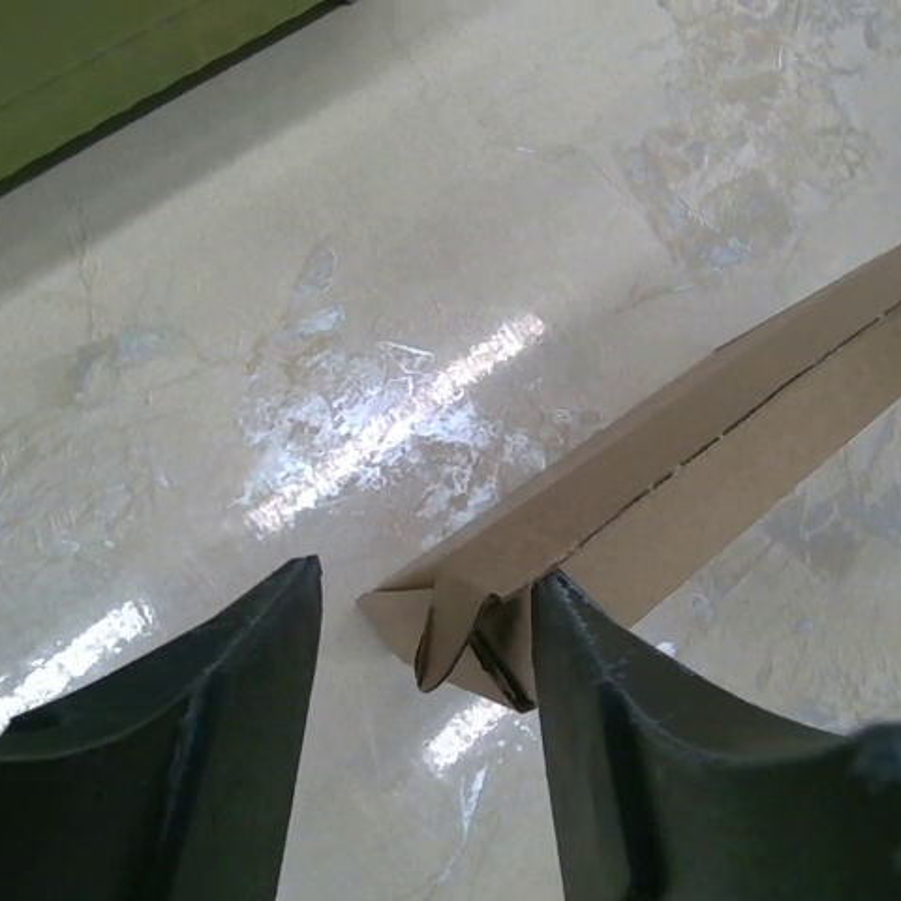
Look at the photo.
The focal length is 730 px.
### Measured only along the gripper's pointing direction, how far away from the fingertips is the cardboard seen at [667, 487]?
0.03 meters

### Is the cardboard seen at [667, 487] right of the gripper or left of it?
right

